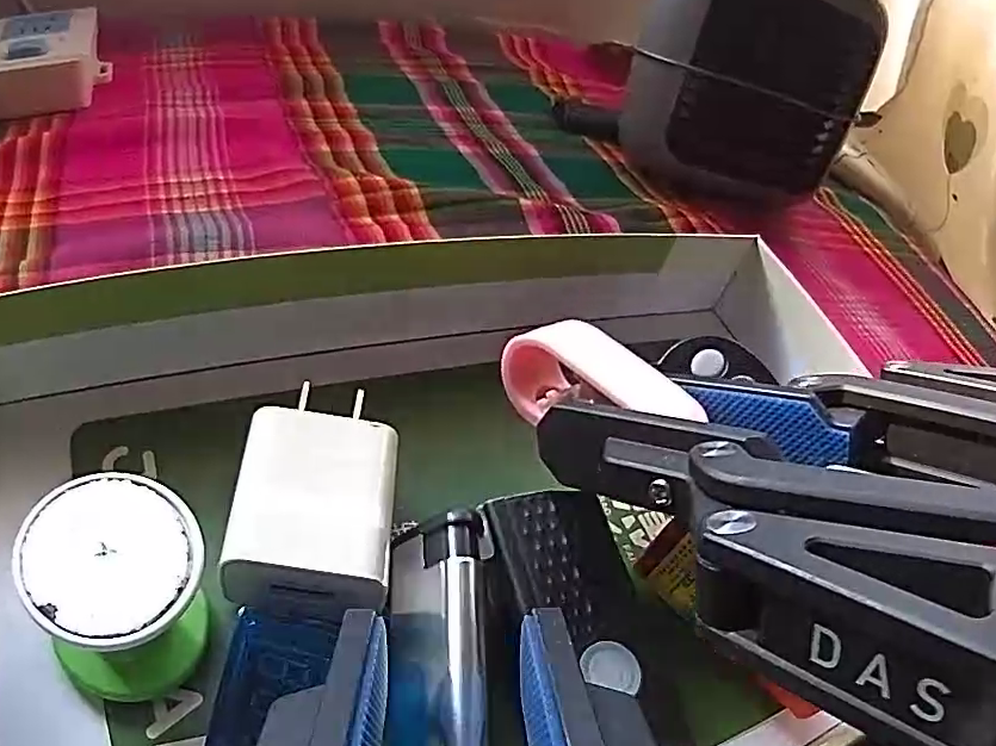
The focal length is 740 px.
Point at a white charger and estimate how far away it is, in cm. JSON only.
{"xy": [311, 514], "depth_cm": 14.1}
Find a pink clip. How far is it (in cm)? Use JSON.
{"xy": [563, 358], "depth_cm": 15.9}
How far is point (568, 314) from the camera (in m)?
0.217
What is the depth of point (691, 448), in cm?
13.0
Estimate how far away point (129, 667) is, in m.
0.126
